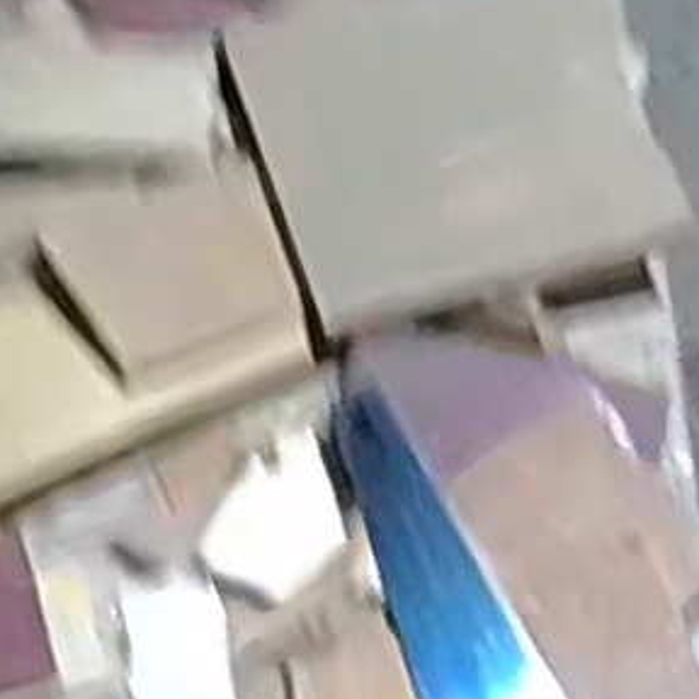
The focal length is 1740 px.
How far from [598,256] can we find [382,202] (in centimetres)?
15.5

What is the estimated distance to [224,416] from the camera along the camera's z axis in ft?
3.37

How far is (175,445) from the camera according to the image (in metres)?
1.02

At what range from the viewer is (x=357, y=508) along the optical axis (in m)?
0.99

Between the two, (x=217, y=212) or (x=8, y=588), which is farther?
(x=217, y=212)

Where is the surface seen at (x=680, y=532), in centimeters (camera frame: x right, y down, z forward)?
(18.6, 10.3, 96.6)

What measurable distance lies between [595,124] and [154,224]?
29.5 cm

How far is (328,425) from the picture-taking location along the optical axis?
1.01 metres

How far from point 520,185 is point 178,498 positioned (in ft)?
1.03

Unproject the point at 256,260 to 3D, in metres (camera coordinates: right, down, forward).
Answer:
(-0.056, -0.053, 1.071)

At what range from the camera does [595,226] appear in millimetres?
1104

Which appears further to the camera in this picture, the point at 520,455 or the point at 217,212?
the point at 217,212

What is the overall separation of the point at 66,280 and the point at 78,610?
21.3 centimetres

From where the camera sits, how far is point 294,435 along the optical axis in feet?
3.34

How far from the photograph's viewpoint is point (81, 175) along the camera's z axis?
1112mm

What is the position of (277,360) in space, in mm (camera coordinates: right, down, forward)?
(-42, 7, 1029)

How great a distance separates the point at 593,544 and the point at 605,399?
0.10m

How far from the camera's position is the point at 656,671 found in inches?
36.37

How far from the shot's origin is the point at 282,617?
943 millimetres

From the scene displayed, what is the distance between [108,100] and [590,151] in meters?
0.31

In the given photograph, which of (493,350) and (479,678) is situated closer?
(479,678)
